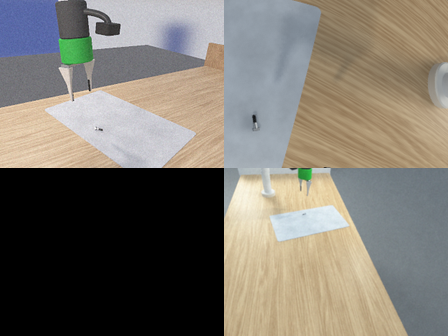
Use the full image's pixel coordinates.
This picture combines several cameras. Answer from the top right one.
which one is more distant the spot at (318, 77) or the bolt at (255, 123)
Answer:
spot at (318, 77)
What is the distance between the camera and the spot at (303, 31) (cm)? Just the number.
Answer:
27.3
Roughly how much farther back than the spot at (227, 51) is the spot at (386, 144) (cm)? Just the number.
Answer:
7.2
In this photo, does the spot at (376, 117) lie less than 60 cm from the point the shot was taken from?
Answer:
yes
For this image, determine the depth of the spot at (440, 107). I need it in cm. Just the number.
Answer:
34.5
What is the distance between the camera and the spot at (270, 110) (cm)? Just the number.
Answer:
24.8
Find the real distance, not the image one, between the spot at (270, 110) and the bolt at (255, 123). I need it in cm. Just the number.
Answer:
2.9
